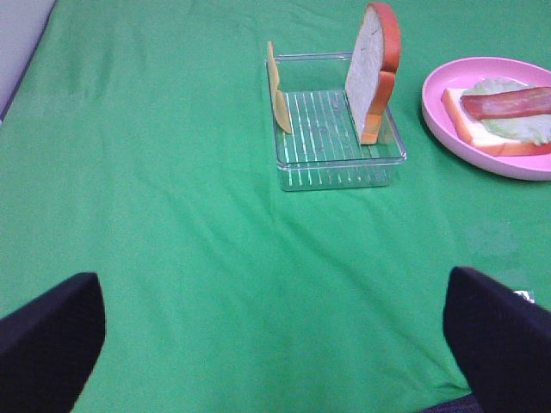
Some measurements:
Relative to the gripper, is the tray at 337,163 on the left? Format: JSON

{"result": false}

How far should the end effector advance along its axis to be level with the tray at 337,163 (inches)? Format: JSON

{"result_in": 12.3}

